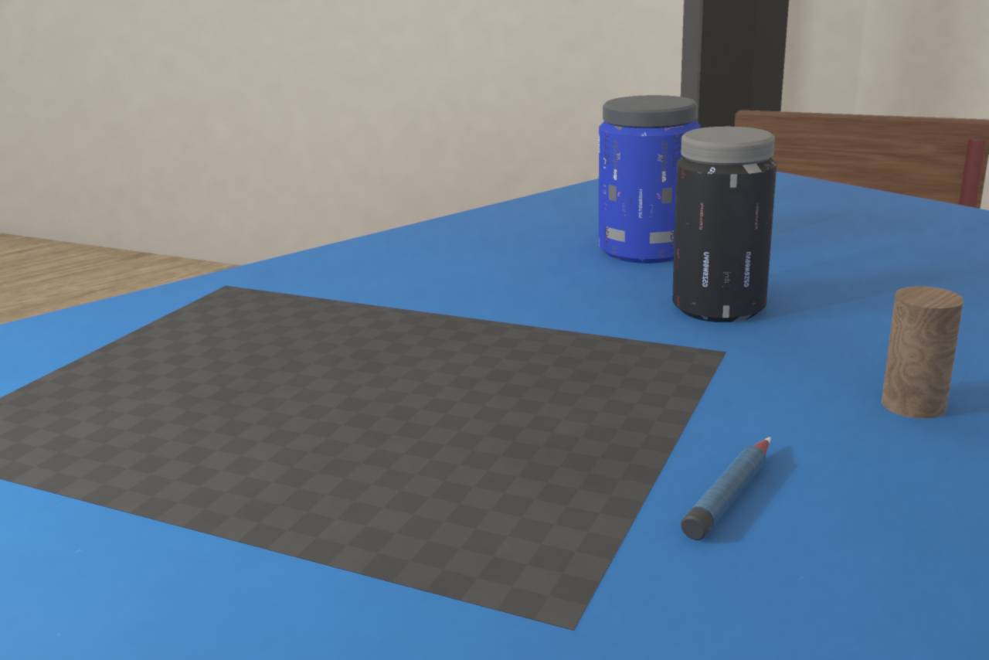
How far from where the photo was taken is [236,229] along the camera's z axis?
371.4 cm

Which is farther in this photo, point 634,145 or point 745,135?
point 634,145

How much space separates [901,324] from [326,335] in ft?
1.253

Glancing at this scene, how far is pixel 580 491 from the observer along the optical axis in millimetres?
483

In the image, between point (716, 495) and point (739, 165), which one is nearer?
point (716, 495)

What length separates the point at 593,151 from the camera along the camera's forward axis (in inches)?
116.08

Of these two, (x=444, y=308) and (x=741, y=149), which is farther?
(x=444, y=308)

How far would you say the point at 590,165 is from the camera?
9.736ft

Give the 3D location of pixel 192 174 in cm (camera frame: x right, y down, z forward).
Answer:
(-117.4, -60.6, 370.8)

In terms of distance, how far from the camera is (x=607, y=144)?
788mm

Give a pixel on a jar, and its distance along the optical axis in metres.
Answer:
(640,175), 0.777 metres

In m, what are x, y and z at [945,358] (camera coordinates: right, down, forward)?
(0.249, 0.016, 0.527)

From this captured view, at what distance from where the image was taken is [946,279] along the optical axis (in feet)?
2.450

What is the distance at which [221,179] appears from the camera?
3654mm

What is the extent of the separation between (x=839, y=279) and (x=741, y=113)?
3.441 feet

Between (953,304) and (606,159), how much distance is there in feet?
1.121

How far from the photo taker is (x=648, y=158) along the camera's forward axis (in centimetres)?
77.1

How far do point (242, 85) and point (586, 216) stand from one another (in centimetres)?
280.0
